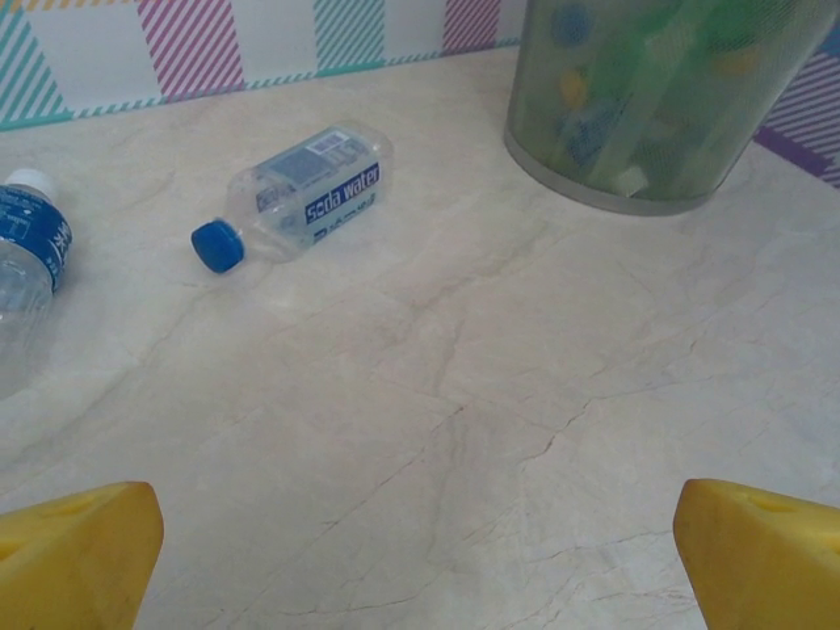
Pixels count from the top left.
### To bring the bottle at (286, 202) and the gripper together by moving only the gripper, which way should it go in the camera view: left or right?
left

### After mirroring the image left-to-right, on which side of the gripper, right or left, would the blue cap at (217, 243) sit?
right

